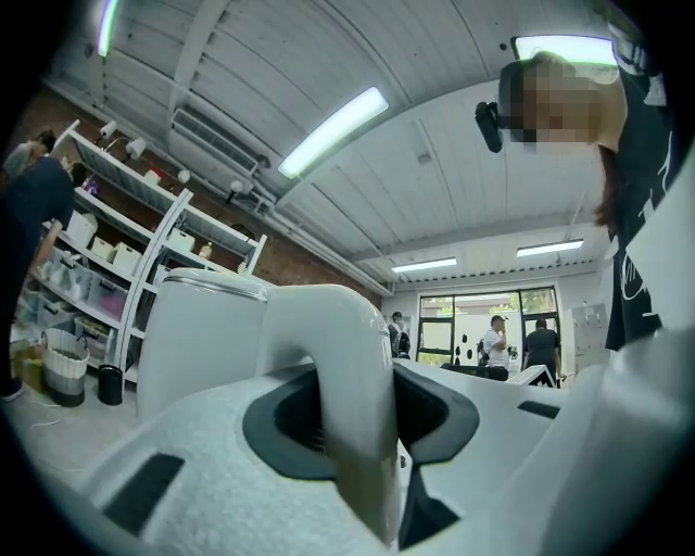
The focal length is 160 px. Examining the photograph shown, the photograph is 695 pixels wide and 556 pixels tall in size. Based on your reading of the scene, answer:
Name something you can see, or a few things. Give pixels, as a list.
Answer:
- handle (338, 370)

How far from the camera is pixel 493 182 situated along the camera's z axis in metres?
1.388

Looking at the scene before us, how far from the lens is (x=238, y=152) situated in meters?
1.350

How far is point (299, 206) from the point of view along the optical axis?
2462mm

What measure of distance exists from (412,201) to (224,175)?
245.1 centimetres

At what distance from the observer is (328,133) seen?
3.430 ft

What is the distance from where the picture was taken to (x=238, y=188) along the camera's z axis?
1566mm

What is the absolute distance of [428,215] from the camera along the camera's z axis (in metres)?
2.172

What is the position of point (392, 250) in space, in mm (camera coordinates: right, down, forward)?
(764, -510, 2967)

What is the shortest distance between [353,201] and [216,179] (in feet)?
6.246

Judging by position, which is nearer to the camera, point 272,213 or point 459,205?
point 459,205

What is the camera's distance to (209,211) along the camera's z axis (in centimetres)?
172.2

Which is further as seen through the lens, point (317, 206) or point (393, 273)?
point (393, 273)

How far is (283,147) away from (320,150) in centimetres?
72.6

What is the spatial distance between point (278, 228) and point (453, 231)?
2.762 metres

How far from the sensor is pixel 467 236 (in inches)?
84.24

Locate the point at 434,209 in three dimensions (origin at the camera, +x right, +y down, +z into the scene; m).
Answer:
(1.151, -0.950, 2.024)

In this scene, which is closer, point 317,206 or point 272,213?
point 272,213
